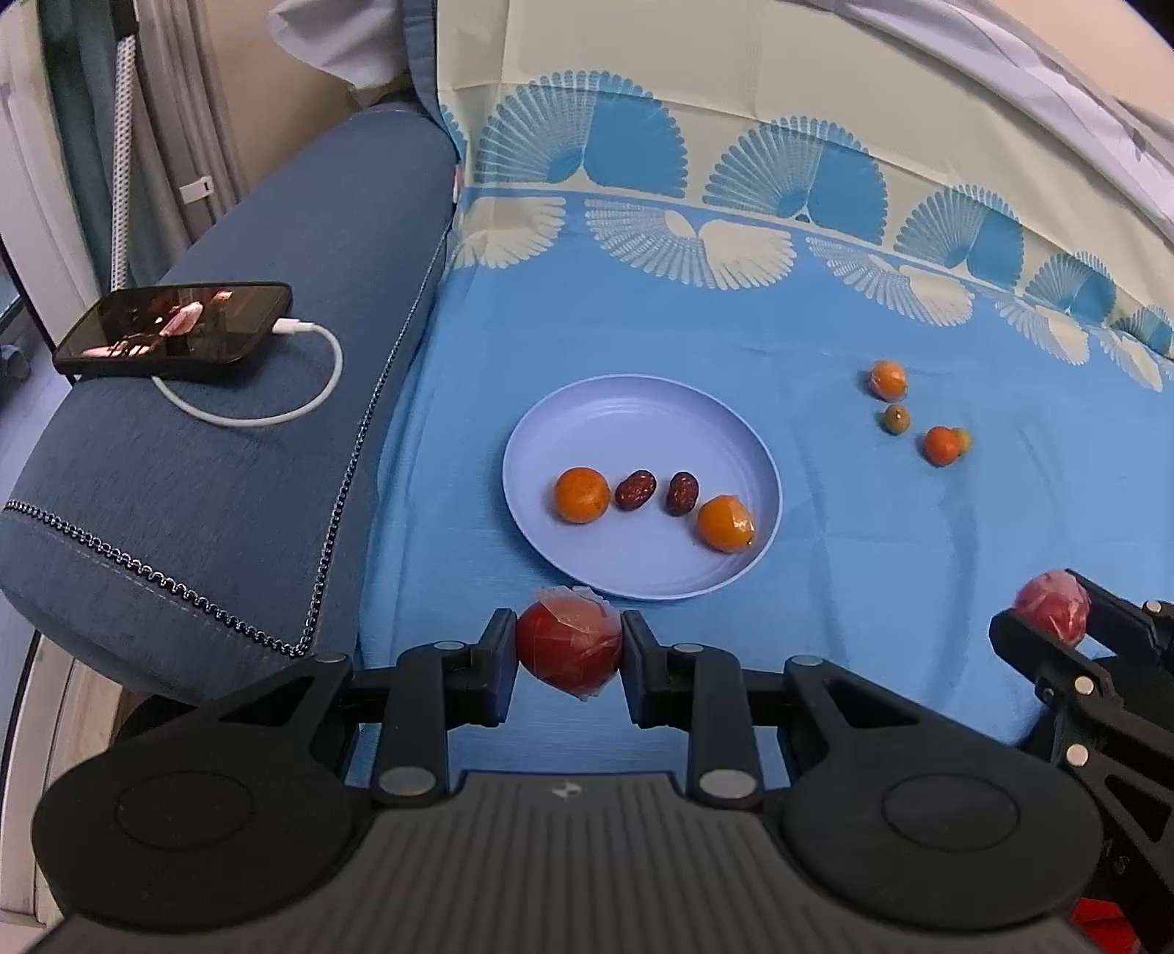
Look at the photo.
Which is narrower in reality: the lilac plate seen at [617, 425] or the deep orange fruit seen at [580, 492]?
deep orange fruit

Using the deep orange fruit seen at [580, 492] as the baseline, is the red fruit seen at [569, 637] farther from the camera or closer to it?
closer

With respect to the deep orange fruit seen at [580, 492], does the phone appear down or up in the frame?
up

